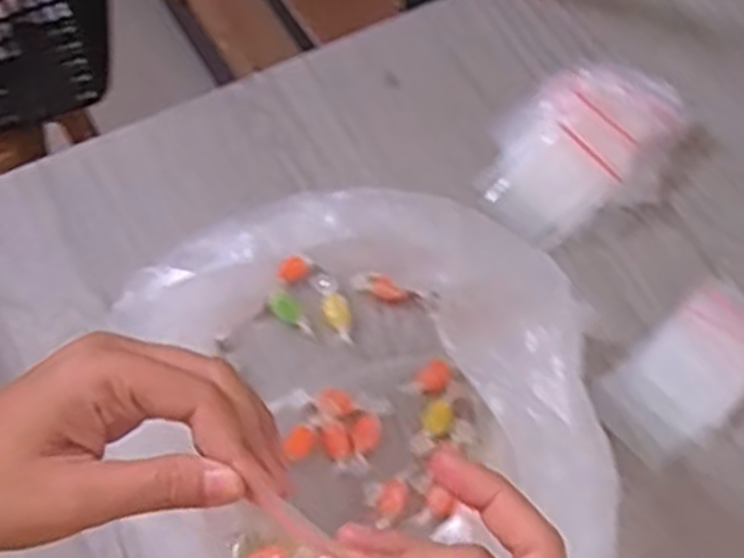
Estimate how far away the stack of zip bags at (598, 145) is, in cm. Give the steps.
Endpoints: (482, 199), (685, 104)
True size: about 13.9 cm
Apparent size = sqrt((685 - 482)^2 + (199 - 104)^2) = 224 px
Focal length: about 920 px
Depth = focal length * true size / apparent size = 920 * 13.9 / 224 = 57.1 cm
